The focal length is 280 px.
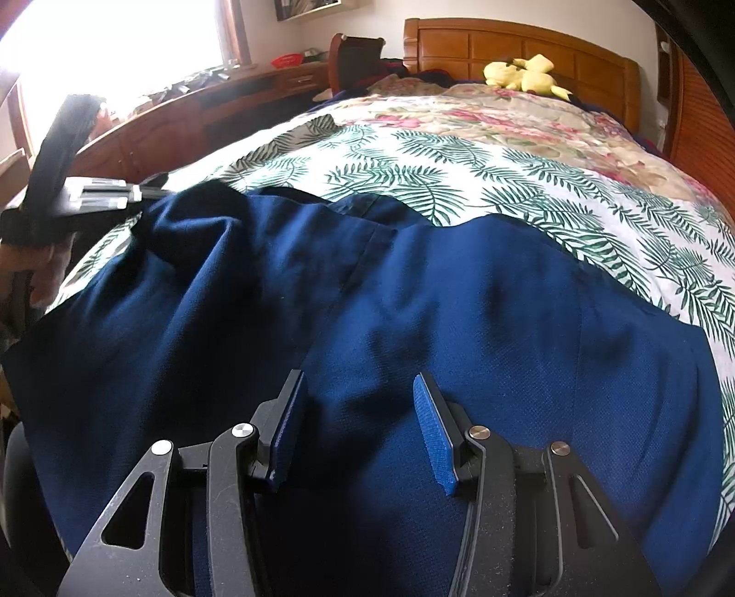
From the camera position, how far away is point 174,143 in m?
0.839

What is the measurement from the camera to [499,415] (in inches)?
3.82

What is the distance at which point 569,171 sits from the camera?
1.068ft

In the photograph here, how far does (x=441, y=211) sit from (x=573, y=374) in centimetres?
19.7

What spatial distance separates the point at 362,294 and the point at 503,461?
0.122 m

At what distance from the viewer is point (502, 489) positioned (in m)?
0.051

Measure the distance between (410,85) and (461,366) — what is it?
1484mm

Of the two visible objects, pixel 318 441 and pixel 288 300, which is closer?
pixel 318 441

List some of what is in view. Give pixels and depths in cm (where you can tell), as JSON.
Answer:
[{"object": "leaf-printed white bedspread", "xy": [528, 183], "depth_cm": 28.9}, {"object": "long wooden dresser", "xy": [193, 123], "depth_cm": 86.9}, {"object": "dark blue fabric garment", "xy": [459, 321], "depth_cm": 13.4}, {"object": "yellow plush toy", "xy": [528, 76]}, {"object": "wooden headboard", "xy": [505, 41]}]

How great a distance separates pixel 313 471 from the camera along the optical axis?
0.308ft

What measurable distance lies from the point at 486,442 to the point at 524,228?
0.539ft

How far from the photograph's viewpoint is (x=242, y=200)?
8.51 inches

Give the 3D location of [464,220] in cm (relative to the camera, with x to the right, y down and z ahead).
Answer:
(9.5, -7.7, 23.8)

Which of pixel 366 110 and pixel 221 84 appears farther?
pixel 221 84

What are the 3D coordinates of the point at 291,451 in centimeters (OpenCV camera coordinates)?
(-2.2, 4.8, 8.1)

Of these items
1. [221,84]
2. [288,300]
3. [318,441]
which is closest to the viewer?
[318,441]

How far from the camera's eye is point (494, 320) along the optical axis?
4.93 inches

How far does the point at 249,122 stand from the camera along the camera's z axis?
1110mm
